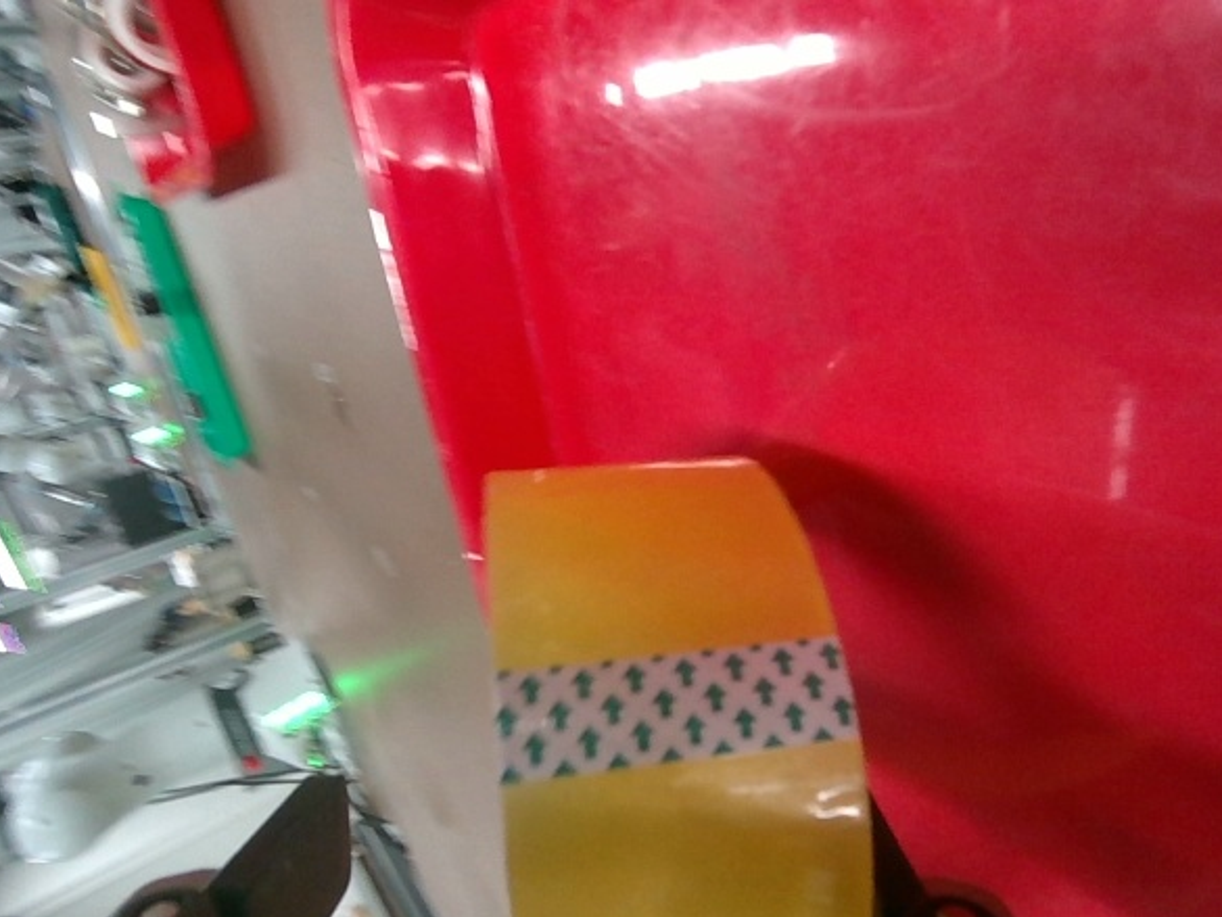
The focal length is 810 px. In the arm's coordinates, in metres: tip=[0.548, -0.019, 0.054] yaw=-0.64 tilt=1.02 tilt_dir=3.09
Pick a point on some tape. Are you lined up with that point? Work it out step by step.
Tape: pixel (675, 711)
Spot straight below the gripper: (790, 673)
Gap right in the picture: about 0.030 m (measured parallel to the ground, though from here the point appears left of the landing spot)
Gap up in the picture: about 0.057 m (measured parallel to the ground, though from here the point appears below the landing spot)
Picture right, in the arm's axes = (cos(yaw), sin(yaw)) = (cos(-0.64), sin(-0.64)) = (0.802, -0.597)
Picture up, in the arm's axes = (-sin(yaw), cos(yaw)) = (0.597, 0.802)
Move = gap right * picture right + gap up * picture up = 0.030 * (0.802, -0.597) + 0.057 * (0.597, 0.802) = (0.058, 0.028) m
New position = tip + move = (0.548, -0.019) + (0.058, 0.028) = (0.606, 0.009) m
Length of the move = sqrt(0.058^2 + 0.028^2) = 0.064 m
Lined up (within 0.02 m)? 0.064 >= 0.02, so no
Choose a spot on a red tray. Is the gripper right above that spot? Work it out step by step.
Red tray: pixel (915, 314)
Spot straight below the gripper: (790, 673)
Gap right in the picture: about 0.015 m
Gap up in the picture: about 0.095 m
Picture right, in the arm's axes = (cos(yaw), sin(yaw)) = (cos(-0.64), sin(-0.64)) = (0.802, -0.597)
Picture up, in the arm's axes = (-sin(yaw), cos(yaw)) = (0.597, 0.802)
Move = gap right * picture right + gap up * picture up = 0.015 * (0.802, -0.597) + 0.095 * (0.597, 0.802) = (0.069, 0.067) m
New position = tip + move = (0.548, -0.019) + (0.069, 0.067) = (0.617, 0.048) m
Length of the move = sqrt(0.069^2 + 0.067^2) = 0.096 m
Lined up (within 0.02 m)? 0.096 >= 0.02, so no
